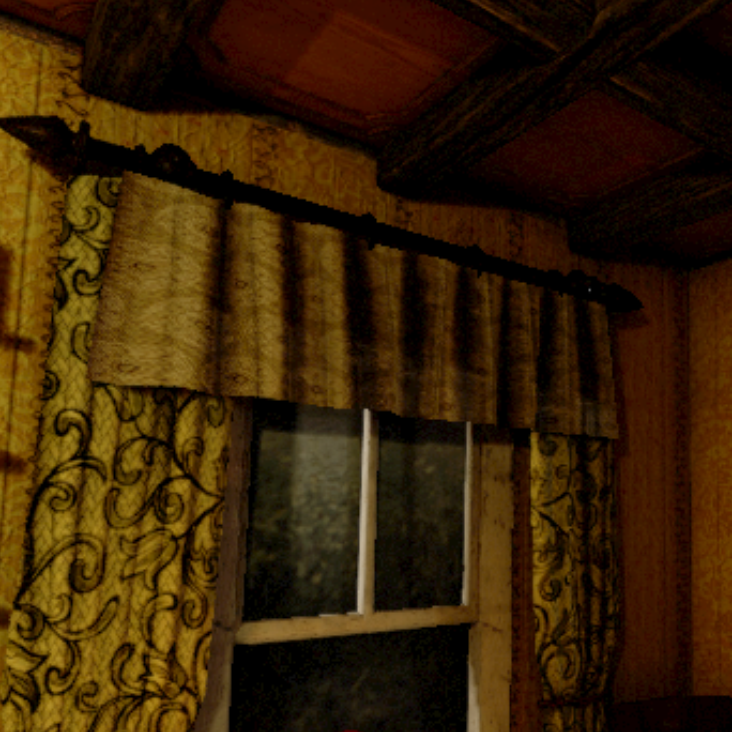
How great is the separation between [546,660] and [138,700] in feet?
4.21

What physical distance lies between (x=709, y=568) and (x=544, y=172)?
1755mm

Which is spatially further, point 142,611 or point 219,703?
point 219,703

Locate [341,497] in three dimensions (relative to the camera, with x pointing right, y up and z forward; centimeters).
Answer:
(-7, -41, 208)

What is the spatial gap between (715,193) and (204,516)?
1.81 meters

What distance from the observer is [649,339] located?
9.31 ft

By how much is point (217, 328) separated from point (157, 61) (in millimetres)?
616

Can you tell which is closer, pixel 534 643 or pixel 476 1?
pixel 476 1

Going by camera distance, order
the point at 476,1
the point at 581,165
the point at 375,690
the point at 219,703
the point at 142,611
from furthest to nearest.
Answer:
1. the point at 581,165
2. the point at 375,690
3. the point at 219,703
4. the point at 142,611
5. the point at 476,1

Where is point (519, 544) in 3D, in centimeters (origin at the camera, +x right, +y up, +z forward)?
(54, -64, 232)

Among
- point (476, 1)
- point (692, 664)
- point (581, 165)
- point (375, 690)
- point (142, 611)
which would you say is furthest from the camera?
point (692, 664)

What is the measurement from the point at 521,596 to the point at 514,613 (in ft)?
0.21

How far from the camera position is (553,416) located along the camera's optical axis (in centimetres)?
222

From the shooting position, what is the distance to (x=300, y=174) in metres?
2.13

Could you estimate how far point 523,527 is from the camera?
7.68 feet

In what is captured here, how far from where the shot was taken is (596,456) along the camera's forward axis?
2.33 m

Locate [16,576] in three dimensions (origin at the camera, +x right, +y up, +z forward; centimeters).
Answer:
(-79, -49, 159)

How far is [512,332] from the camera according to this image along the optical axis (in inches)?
86.0

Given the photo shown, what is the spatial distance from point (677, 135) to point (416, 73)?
82 cm

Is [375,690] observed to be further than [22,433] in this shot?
Yes

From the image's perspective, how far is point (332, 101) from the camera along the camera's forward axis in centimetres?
204

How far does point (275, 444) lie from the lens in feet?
6.58

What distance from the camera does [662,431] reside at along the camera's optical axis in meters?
2.80
